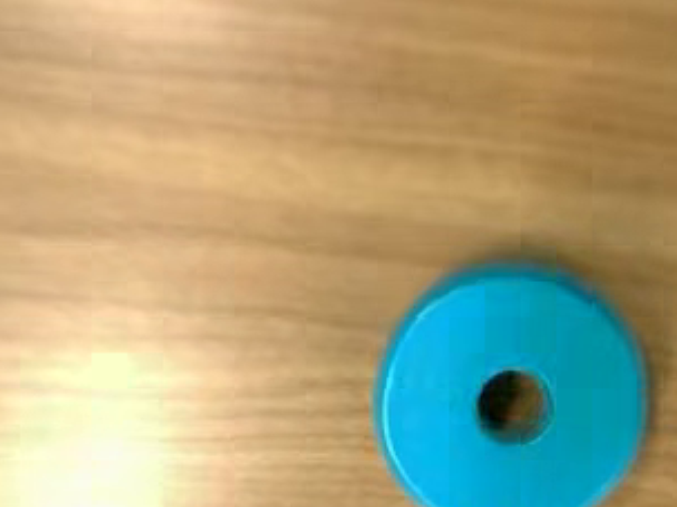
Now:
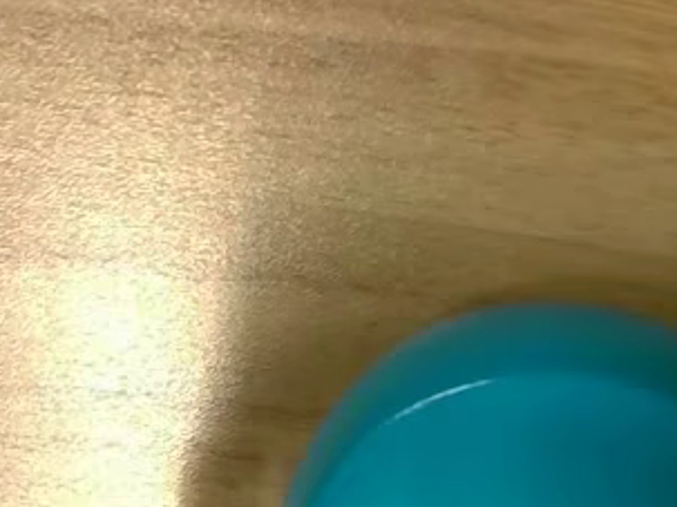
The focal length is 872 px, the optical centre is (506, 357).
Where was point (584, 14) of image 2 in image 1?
[526, 129]
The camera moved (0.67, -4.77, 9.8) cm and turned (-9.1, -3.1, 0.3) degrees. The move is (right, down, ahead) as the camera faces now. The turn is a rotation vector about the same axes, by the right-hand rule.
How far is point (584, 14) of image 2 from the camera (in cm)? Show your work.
In image 1: (526, 129)
Lens distortion: small
With the camera's turn undone = (526, 129) rotated by (9.1, 3.1, -0.3) degrees = (574, -28)
Shift in y = -28 - 14 = -42 px
Pixels from centre = -28 - 357 = -385 px
Depth = (focal length * move down - pixels from centre * move ahead) / shift = (872 * (-4.77) - (-385) * 9.8) / (-42) = (-4159.44 - (-3773)) / (-42) = -386.44 / (-42) = 9.2 cm
